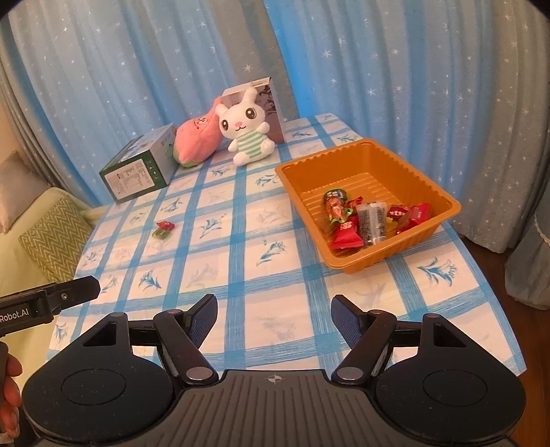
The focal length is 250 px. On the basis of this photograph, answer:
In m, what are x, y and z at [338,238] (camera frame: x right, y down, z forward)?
(0.093, 0.001, 0.370)

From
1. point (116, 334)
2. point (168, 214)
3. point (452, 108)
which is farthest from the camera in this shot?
point (452, 108)

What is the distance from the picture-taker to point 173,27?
2.088 ft

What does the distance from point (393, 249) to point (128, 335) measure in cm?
32.4

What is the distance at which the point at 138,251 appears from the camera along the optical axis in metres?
0.515

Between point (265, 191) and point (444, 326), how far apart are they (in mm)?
496

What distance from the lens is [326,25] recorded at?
59.5 cm

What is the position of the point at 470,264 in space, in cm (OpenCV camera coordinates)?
(28.2, 3.8, 29.1)

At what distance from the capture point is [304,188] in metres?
0.501

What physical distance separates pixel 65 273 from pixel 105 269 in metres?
0.865

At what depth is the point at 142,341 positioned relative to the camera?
0.081 metres

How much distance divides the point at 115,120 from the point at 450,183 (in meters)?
1.540

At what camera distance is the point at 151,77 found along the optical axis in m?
0.806

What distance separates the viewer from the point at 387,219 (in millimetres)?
381

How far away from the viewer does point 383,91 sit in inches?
27.93

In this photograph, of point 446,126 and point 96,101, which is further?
point 96,101

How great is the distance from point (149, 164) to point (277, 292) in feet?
1.770

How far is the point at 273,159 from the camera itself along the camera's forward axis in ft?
2.099

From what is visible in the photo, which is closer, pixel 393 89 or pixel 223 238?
pixel 223 238

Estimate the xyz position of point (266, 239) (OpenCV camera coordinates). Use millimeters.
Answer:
(-12, 1, 442)

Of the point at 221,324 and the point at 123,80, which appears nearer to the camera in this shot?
the point at 221,324

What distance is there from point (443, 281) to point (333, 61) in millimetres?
759

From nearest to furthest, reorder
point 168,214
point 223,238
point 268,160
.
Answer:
point 223,238 < point 168,214 < point 268,160
